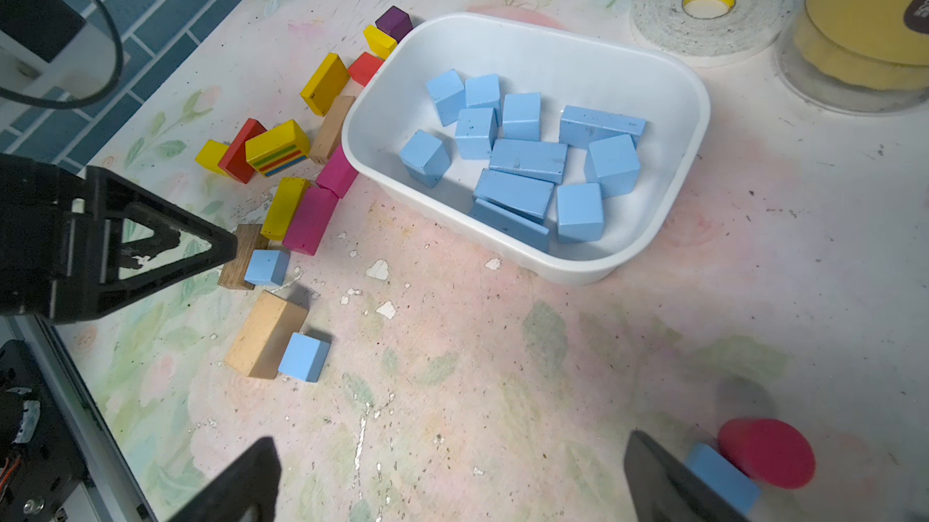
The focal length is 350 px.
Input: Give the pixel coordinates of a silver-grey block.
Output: I can't find the silver-grey block in this picture.
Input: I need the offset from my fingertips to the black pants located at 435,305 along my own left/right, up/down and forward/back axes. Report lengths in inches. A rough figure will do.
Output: I'd need a view that shows the black pants, and this one doesn't.
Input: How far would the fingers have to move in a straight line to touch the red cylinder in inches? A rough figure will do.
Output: Around 7 in, I'd say.
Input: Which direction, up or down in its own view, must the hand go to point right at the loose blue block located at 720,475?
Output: Move down in the image.
